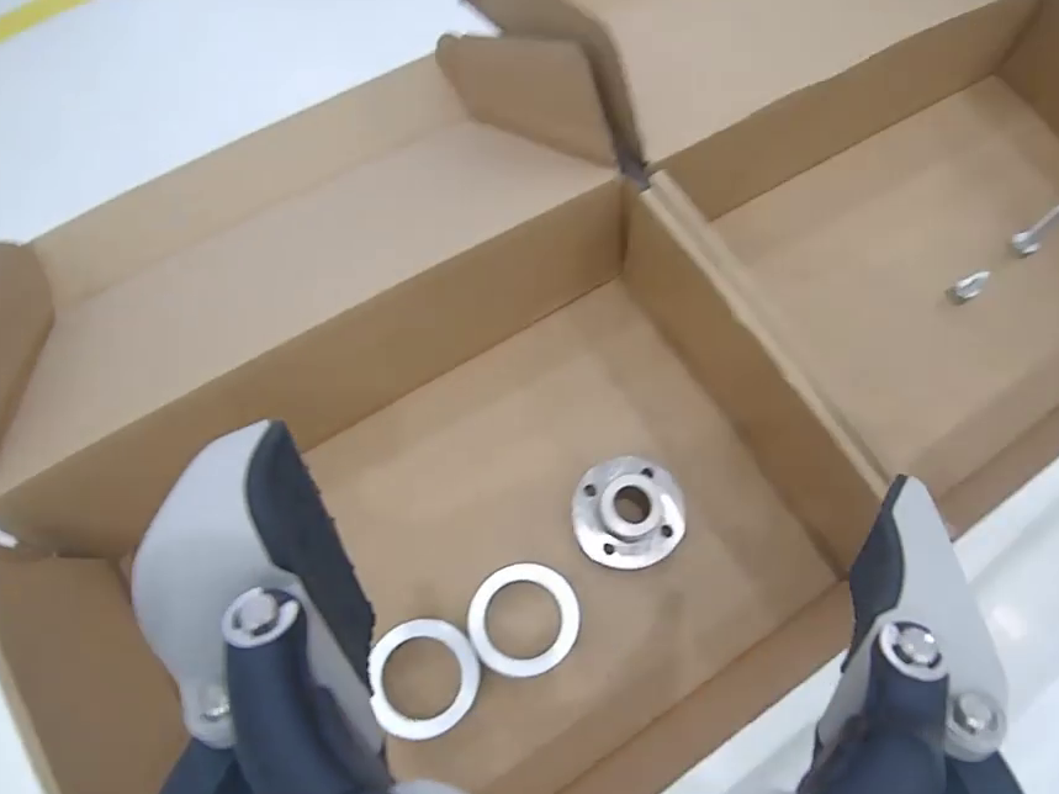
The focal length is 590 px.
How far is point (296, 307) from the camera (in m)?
0.261
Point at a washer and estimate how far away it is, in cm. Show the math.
Location: (549, 580)
Edges: (467, 620), (580, 620)
Size in the image = 580 - 467 = 113 px
Actual size ~ 5.1 cm
Distance = focal length * actual size / size in the image = 590 * 5.1 / 113 = 26.6 cm
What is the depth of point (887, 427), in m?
0.319
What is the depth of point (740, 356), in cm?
27.4
